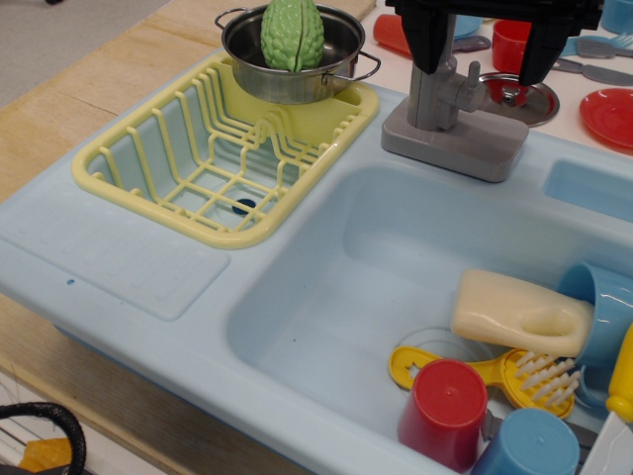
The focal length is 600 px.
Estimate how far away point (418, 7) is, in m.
0.286
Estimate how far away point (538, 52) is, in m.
0.285
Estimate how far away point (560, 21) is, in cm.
26.6
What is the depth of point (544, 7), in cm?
27.4
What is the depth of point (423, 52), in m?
0.313
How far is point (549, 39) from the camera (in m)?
0.275
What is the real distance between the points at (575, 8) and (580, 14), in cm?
0.4
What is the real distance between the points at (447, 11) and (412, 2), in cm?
2.0
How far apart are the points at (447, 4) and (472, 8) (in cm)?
1.2
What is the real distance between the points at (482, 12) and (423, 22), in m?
0.028
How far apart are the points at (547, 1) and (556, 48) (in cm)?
2.2
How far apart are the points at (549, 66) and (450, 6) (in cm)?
5.6
